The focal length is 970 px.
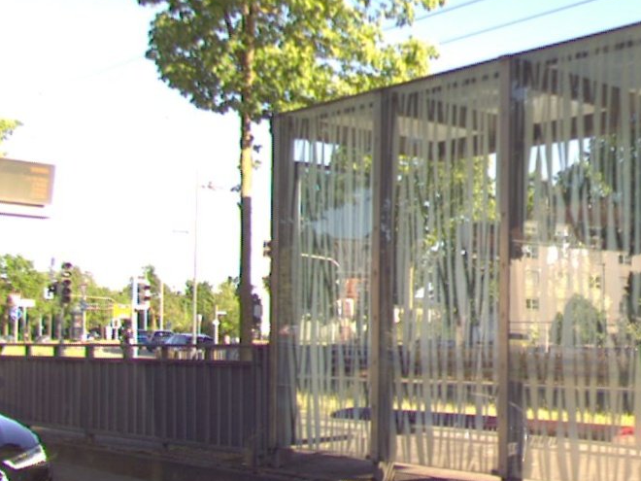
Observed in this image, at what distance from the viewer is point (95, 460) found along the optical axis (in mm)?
9427

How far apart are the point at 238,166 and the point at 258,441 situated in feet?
8.74

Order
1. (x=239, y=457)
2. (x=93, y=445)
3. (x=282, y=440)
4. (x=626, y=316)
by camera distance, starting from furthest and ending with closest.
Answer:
(x=93, y=445) → (x=239, y=457) → (x=282, y=440) → (x=626, y=316)

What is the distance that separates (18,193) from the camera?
15108 millimetres

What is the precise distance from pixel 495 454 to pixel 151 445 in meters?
3.51

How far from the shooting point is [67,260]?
3389 centimetres

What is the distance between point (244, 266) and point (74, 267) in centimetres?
2633

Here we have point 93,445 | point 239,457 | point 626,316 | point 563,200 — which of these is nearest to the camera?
point 626,316

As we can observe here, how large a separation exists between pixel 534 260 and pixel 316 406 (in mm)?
2278

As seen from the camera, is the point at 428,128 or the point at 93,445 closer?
the point at 428,128

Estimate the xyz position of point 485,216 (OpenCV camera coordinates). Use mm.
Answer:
(1039, -152, 6041)

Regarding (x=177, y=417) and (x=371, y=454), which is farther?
(x=177, y=417)

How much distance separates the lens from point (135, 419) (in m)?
9.31

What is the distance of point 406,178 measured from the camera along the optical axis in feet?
21.7

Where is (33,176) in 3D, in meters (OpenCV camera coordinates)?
(-4.00, -0.85, 15.18)

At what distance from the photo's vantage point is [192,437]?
8.55 m

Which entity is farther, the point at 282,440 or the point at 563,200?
the point at 282,440

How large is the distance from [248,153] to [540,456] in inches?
148

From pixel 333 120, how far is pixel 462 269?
2.24 meters

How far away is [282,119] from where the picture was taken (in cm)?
933

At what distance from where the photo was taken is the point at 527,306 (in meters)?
5.78

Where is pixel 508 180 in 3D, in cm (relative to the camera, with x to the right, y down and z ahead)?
(115, -36, 584)

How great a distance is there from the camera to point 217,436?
8.17m
